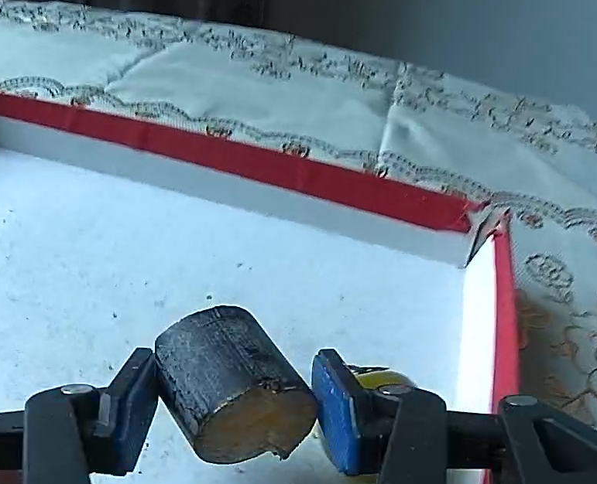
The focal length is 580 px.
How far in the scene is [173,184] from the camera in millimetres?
294

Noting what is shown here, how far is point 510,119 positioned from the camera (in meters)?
0.50

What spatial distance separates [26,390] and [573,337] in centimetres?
24.1

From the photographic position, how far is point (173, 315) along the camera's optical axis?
22.7 centimetres

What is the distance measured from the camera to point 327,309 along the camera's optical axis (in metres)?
0.24

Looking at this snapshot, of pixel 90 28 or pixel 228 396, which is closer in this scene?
pixel 228 396

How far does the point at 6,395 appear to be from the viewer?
178 millimetres

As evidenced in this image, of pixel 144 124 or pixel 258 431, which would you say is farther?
pixel 144 124

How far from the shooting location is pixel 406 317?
0.25 metres

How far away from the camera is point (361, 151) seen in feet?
1.26

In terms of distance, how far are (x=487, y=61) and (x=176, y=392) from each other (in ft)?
3.60

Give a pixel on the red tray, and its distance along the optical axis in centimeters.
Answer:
(210, 150), 28.6 centimeters

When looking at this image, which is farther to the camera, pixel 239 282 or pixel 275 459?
pixel 239 282

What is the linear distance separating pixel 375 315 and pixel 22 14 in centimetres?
53.1

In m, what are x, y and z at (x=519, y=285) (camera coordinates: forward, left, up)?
(0.289, -0.117, -0.023)

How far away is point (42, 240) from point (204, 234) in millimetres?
76

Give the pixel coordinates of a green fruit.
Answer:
[376, 376]

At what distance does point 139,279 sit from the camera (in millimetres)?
240

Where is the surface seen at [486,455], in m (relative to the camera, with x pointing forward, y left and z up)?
(0.090, -0.032, -0.036)
